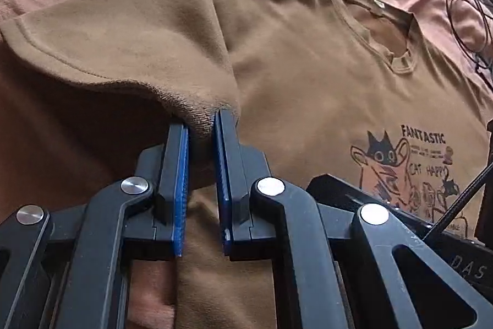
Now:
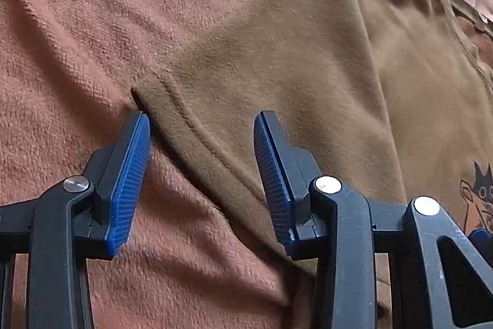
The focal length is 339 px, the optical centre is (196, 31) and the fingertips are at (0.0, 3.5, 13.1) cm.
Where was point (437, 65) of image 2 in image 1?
[322, 50]
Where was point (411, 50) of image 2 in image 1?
[291, 38]
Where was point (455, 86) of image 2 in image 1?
[344, 67]
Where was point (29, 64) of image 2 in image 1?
out of view
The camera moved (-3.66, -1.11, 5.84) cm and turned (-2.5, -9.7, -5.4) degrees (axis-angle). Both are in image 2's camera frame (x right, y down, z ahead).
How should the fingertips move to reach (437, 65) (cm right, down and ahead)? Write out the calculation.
Match in image 1: (322, 50)
Lens distortion: too large to triangulate
Estimated depth ≈ 24.2 cm
Right of the camera ≈ 21.1 cm
Down from the camera ≈ 3.0 cm
From the fingertips = (right, down, depth) - fingertips = (21.1, 3.0, 24.2) - (0.0, 3.5, 13.1) = (21.1, -0.5, 11.1) cm
Between the fingers? no
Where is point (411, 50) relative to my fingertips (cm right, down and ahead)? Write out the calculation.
Match in image 1: (291, 38)
Lens distortion: too large to triangulate
Estimated depth ≈ 23.6 cm
Right of the camera ≈ 17.5 cm
Down from the camera ≈ 1.6 cm
From the fingertips = (right, down, depth) - fingertips = (17.5, 1.6, 23.6) - (0.0, 3.5, 13.1) = (17.5, -1.9, 10.5) cm
Between the fingers? no
